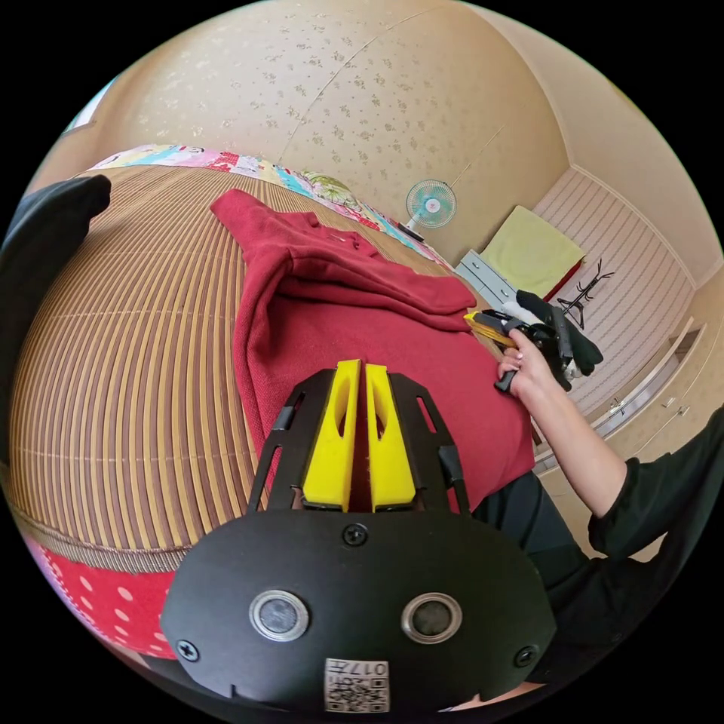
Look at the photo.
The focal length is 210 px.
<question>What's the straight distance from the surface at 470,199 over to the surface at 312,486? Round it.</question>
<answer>roughly 2.63 metres</answer>
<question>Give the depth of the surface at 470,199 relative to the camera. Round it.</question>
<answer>roughly 1.63 metres</answer>
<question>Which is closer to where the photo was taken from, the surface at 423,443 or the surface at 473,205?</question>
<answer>the surface at 423,443</answer>
